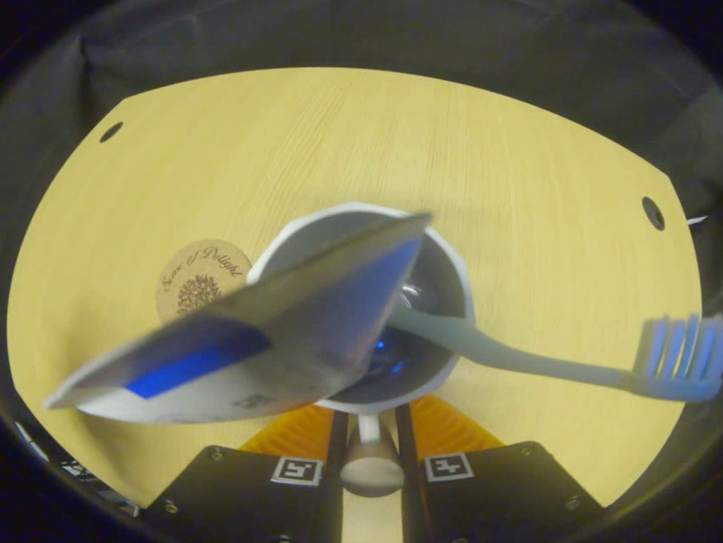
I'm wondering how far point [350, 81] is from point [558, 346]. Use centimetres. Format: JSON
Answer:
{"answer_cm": 36.5}
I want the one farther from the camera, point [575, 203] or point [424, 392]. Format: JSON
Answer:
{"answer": "point [575, 203]"}
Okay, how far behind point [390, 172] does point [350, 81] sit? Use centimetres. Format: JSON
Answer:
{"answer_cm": 4.6}
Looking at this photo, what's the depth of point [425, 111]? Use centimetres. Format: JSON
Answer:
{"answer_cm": 23.5}
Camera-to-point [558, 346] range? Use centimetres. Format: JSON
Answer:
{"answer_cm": 16.4}
